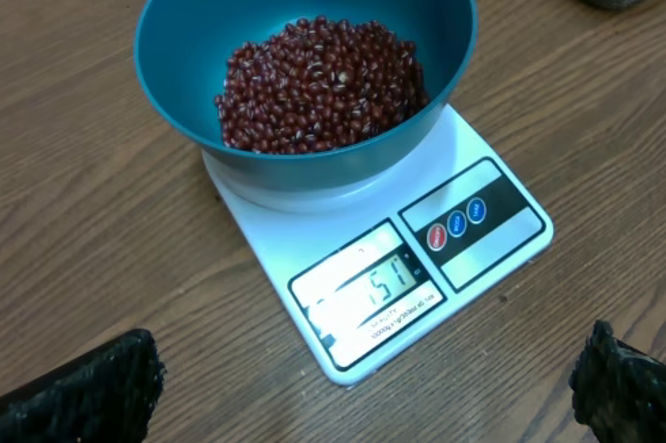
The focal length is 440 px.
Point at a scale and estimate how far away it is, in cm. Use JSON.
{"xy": [267, 226], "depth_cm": 25.3}
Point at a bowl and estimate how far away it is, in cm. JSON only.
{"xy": [173, 64], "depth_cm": 23.5}
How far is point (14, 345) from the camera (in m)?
0.248
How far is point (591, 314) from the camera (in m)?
0.245
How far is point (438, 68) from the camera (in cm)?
24.9
